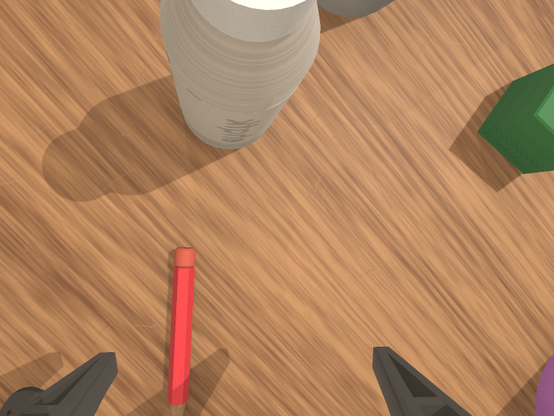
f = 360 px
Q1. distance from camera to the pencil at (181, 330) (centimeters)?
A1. 16.3

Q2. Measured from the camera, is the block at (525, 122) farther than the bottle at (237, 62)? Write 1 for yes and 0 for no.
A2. 1

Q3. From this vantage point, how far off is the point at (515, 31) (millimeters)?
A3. 207

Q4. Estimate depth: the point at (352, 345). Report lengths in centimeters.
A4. 18.7

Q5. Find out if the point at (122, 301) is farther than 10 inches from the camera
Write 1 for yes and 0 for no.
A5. 0

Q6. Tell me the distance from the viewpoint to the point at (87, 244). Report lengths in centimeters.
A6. 16.4

